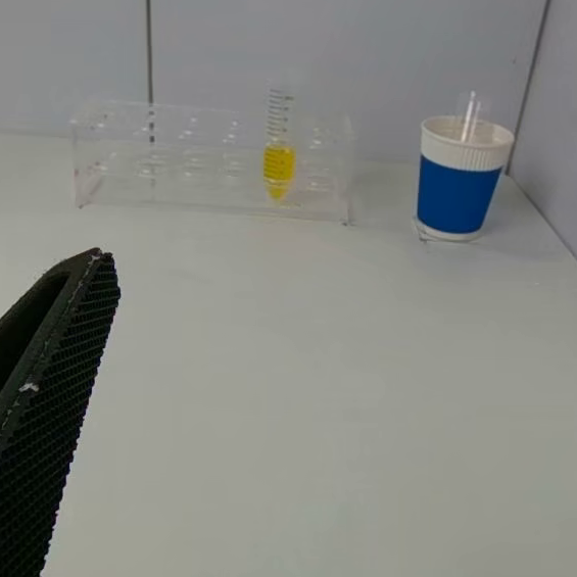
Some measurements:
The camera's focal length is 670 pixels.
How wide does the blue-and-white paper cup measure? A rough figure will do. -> Approx. 6 cm.
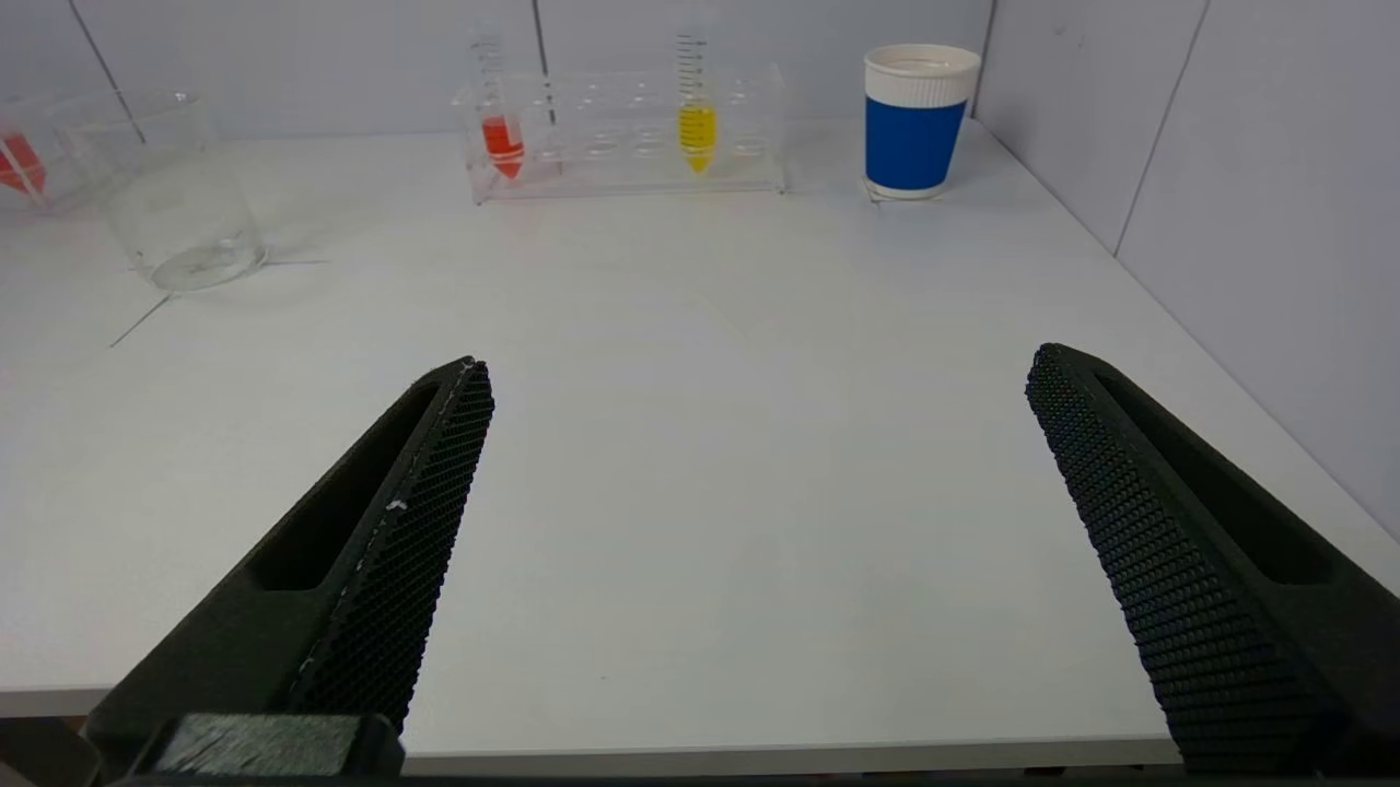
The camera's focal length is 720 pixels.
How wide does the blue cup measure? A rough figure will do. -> Approx. 6 cm.
